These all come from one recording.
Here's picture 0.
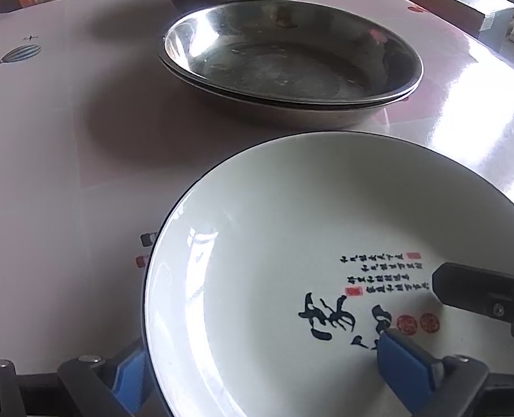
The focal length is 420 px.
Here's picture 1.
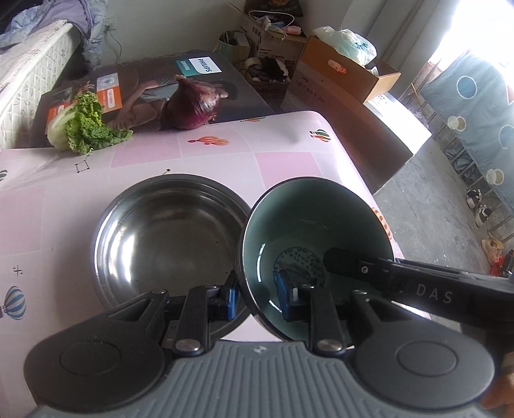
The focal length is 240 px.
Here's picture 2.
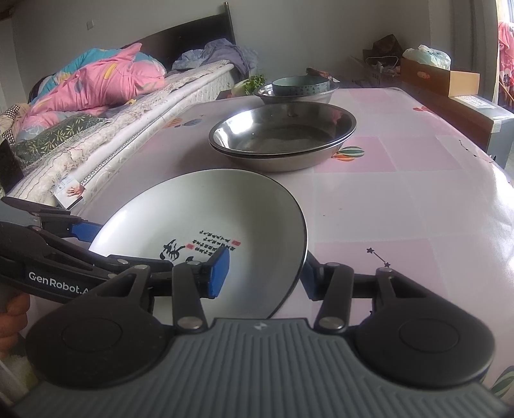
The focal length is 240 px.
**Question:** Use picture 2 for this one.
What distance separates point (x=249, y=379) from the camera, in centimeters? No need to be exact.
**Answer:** 4 cm

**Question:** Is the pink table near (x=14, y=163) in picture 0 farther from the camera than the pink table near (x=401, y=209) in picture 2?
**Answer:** yes

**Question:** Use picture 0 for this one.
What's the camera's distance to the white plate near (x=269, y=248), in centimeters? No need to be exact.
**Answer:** 19 cm

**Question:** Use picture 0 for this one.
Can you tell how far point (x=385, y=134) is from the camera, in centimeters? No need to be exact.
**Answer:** 29 cm

